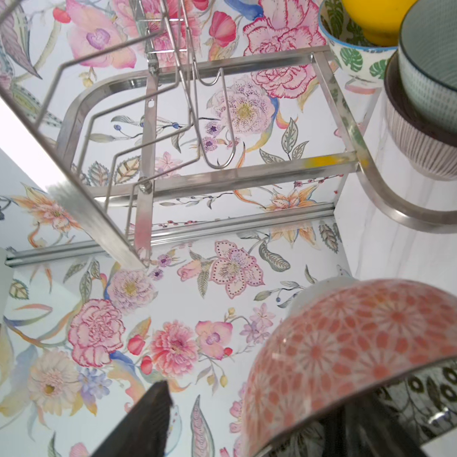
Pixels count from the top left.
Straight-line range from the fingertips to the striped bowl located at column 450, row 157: 15.9 cm.
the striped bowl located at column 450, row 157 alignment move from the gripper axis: Right: 11.3 cm, up: 5.4 cm.
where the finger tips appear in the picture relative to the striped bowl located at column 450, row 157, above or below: Below.
